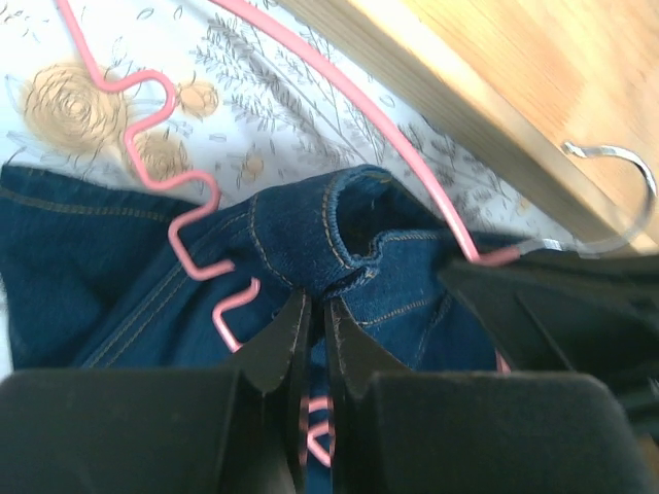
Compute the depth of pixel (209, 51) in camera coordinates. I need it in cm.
20.5

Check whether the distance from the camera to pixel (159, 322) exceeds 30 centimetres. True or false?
False.

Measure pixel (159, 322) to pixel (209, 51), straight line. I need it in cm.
14.1

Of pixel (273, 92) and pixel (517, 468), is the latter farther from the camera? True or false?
False.

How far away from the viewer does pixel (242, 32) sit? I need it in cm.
20.8

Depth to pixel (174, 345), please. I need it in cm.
21.2

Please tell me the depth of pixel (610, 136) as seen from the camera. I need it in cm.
33.0

